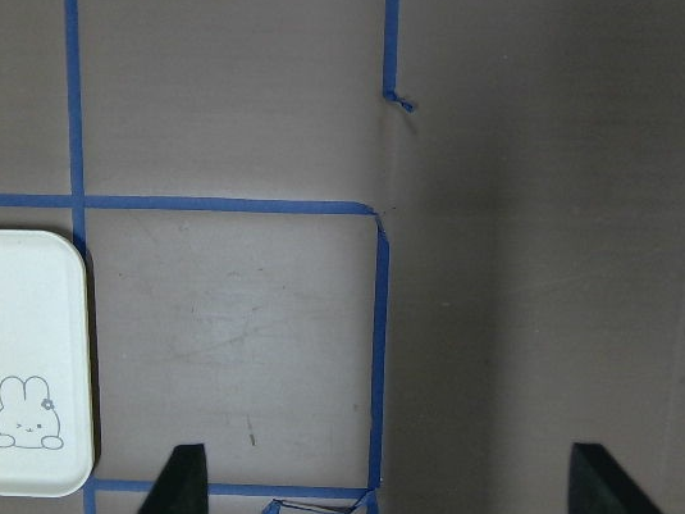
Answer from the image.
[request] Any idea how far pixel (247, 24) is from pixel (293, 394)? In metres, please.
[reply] 0.291 m.
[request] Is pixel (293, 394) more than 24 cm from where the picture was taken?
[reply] Yes.
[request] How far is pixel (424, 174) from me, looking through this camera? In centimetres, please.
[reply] 45.6 cm.
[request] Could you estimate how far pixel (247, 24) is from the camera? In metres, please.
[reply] 0.441 m.
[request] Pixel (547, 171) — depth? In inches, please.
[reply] 17.8 in.
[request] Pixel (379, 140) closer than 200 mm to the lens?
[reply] No.
